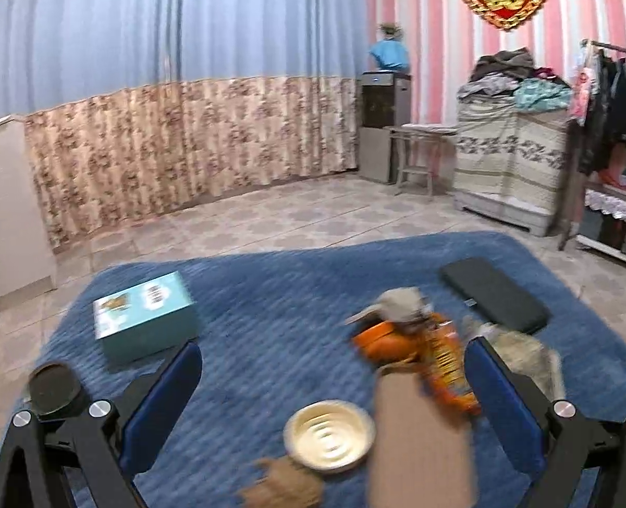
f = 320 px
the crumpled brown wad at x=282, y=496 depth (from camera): 15.5 centimeters.
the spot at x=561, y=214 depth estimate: 172.6 centimeters.
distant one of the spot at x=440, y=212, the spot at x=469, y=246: The spot at x=440, y=212.
